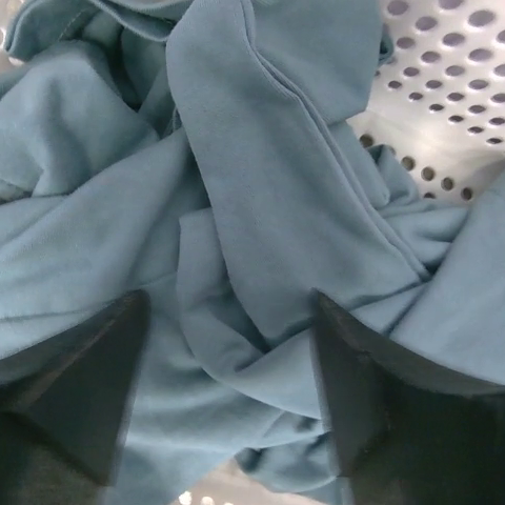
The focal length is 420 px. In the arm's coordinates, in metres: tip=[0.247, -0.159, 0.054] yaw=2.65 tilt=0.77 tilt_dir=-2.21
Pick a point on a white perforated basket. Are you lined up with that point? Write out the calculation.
White perforated basket: at (470, 95)
Where the gripper would land if lowered vertically: (227, 301)
Error right in the image ≈ 0.102 m
Error up in the image ≈ 0.078 m
Image right, in the arm's axes = (cos(yaw), sin(yaw)) = (cos(2.65), sin(2.65)) = (-0.882, 0.472)
Image up, in the arm's axes = (-sin(yaw), cos(yaw)) = (-0.472, -0.882)
Move = error right × image right + error up × image up = 0.102 × (-0.882, 0.472) + 0.078 × (-0.472, -0.882) = (-0.127, -0.021) m
Target = tip + move = (0.247, -0.159) + (-0.127, -0.021) = (0.120, -0.180) m
Length of the move = √((-0.127)² + (-0.021)²) = 0.129 m
Lined up (within 0.02 m)? 0.129 ≥ 0.02, so no
